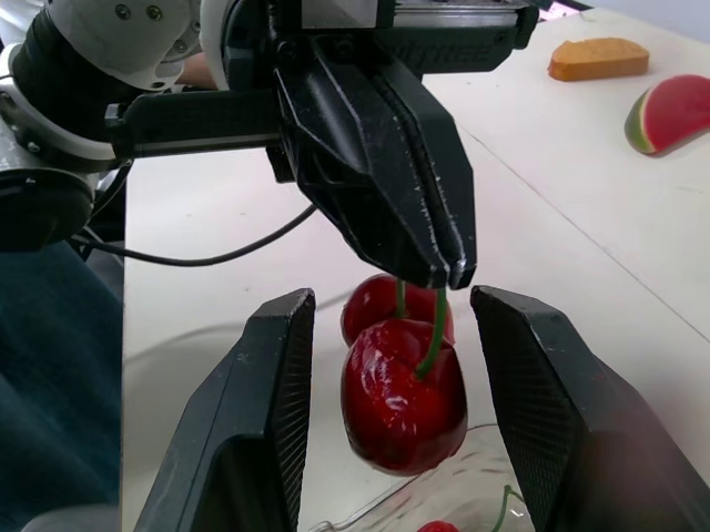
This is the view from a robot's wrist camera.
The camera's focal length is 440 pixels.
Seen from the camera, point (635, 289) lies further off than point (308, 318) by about 8.8 inches.
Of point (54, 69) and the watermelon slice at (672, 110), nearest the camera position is point (54, 69).
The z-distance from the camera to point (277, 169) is 5.0 inches.
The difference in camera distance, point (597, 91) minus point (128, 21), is 14.2 inches.
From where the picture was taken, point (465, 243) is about 2.5 inches away.
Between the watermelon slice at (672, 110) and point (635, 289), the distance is 9.4 inches.
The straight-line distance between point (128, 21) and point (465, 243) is 6.8 inches.
